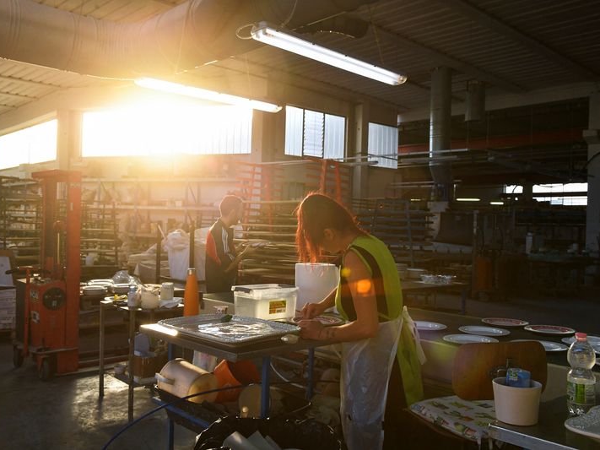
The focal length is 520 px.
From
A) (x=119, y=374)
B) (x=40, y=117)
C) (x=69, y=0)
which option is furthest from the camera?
(x=40, y=117)

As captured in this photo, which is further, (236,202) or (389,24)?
(389,24)

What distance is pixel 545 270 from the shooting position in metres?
12.1

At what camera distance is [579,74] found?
12.0m

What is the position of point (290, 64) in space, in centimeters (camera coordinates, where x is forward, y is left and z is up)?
(1109, 20, 340)

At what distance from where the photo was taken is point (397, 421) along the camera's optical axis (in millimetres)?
2561

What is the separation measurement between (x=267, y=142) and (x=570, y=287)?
24.3ft

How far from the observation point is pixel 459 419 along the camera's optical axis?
224 cm

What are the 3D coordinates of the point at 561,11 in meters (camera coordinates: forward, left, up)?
(8.59, -4.25, 3.47)

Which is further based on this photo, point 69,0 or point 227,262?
point 69,0

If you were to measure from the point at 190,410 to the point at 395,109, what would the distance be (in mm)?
13333

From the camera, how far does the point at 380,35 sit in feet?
31.6

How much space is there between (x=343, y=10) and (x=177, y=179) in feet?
24.1

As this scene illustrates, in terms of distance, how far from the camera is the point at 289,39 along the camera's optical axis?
5.00 metres

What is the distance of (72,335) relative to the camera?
16.7ft

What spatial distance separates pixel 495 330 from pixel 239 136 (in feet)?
31.2

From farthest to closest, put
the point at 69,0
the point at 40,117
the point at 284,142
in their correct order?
the point at 40,117 > the point at 284,142 > the point at 69,0

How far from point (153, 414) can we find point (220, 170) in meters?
8.04

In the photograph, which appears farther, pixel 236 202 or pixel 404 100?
pixel 404 100

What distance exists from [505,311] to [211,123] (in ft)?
24.7

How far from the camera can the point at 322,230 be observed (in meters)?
2.48

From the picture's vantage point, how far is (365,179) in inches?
535

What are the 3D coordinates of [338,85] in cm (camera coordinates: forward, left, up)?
(1267, -94, 337)
